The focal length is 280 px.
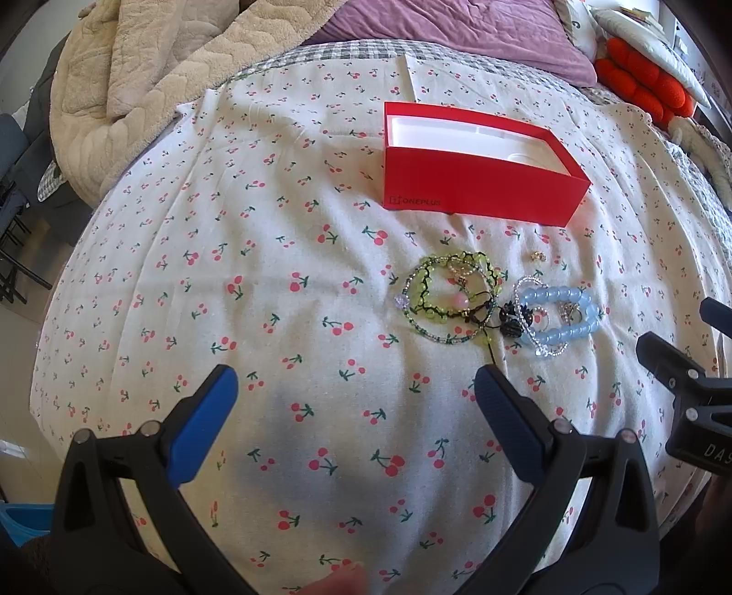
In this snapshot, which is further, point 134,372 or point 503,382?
point 134,372

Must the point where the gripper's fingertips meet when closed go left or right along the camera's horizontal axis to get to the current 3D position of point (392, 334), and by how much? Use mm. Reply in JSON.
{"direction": "right", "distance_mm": 23}

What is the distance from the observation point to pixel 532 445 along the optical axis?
0.197 feet

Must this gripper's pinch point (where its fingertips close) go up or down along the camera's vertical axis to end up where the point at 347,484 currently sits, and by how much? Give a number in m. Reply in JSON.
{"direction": "down", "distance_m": 0.069}

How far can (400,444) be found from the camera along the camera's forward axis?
5.26 inches

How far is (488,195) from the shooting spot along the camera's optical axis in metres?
0.191

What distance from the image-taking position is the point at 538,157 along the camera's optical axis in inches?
7.95

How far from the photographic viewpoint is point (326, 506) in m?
0.117

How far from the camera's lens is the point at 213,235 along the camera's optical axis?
0.216 meters

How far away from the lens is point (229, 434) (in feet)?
0.449

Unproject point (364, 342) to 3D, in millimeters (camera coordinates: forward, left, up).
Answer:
(164, -6, -32)

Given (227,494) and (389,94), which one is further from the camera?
(389,94)

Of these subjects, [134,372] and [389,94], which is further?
[389,94]

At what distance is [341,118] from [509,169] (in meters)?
0.201

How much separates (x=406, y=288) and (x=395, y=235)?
0.139ft

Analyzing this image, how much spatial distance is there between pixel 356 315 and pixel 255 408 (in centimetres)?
8.3

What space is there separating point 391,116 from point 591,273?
0.741 feet

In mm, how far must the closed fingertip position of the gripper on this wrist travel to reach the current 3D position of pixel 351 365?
28

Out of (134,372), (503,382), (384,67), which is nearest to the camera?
(503,382)

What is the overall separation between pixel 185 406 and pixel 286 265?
0.130 meters

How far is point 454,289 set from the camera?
182 millimetres

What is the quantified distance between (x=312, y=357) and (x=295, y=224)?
10.4cm

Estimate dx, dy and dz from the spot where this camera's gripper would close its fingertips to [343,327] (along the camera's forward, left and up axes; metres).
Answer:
(0.038, 0.006, 0.011)

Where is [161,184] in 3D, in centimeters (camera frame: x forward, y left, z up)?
(29.1, 25.5, 13.7)

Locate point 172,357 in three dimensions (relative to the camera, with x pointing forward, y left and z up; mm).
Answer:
(165, 128, -49)

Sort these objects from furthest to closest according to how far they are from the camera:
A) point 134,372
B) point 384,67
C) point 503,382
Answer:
point 384,67, point 134,372, point 503,382

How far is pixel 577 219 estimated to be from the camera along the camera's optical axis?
0.669 feet
